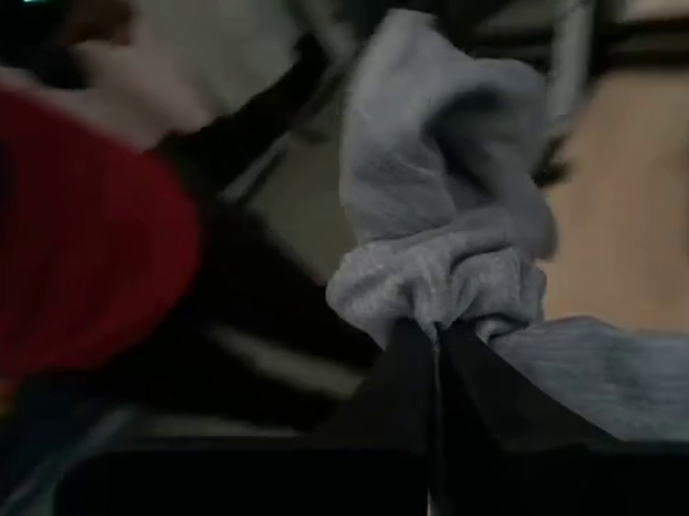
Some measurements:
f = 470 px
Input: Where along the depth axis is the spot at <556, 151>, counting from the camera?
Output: ~0.523 meters
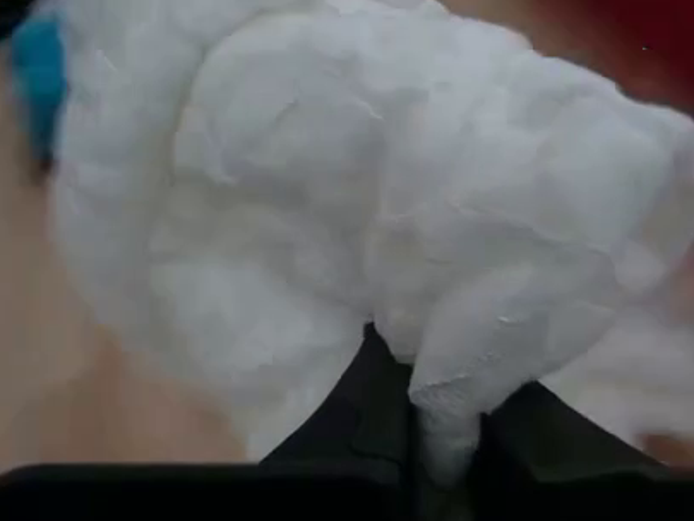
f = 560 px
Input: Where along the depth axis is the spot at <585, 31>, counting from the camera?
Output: ~0.398 meters
